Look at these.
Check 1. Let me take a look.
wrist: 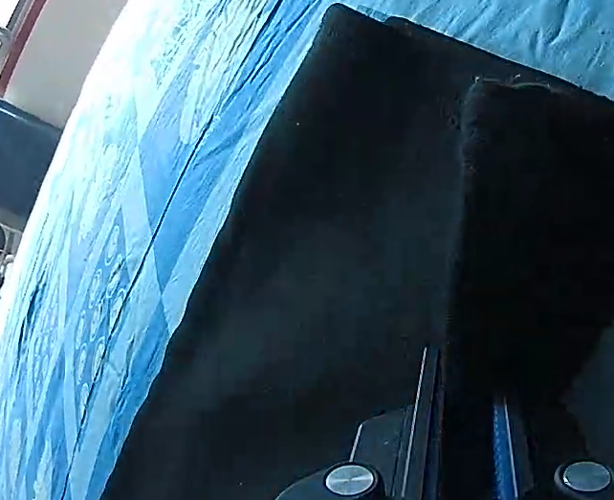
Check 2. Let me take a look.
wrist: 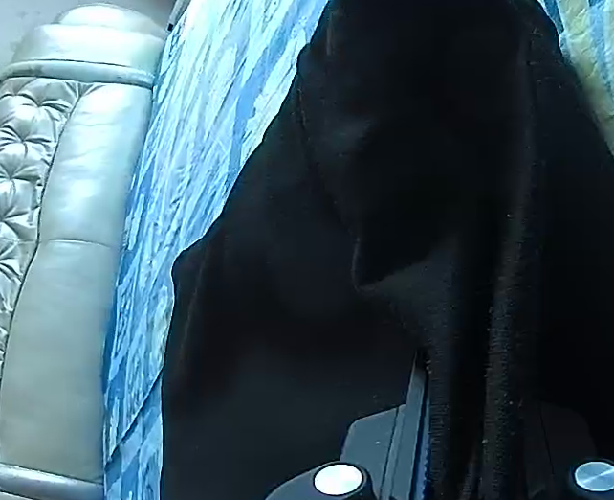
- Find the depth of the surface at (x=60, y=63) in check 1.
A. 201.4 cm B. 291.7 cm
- B
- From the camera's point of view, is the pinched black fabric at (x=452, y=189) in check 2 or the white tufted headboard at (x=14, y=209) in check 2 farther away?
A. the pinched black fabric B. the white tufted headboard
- B
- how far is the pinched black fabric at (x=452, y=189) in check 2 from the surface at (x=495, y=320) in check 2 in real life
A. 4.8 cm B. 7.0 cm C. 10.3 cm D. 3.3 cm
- D
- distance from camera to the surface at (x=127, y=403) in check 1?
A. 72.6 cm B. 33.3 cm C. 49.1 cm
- B
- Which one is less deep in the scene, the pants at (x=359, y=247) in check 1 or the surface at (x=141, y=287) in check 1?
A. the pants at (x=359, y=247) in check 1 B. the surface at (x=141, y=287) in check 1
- A
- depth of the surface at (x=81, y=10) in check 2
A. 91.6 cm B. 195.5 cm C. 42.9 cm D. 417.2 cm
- B
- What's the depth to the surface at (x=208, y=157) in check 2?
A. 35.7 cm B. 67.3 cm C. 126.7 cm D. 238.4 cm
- B
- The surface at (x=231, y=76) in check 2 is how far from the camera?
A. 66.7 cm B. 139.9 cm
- A
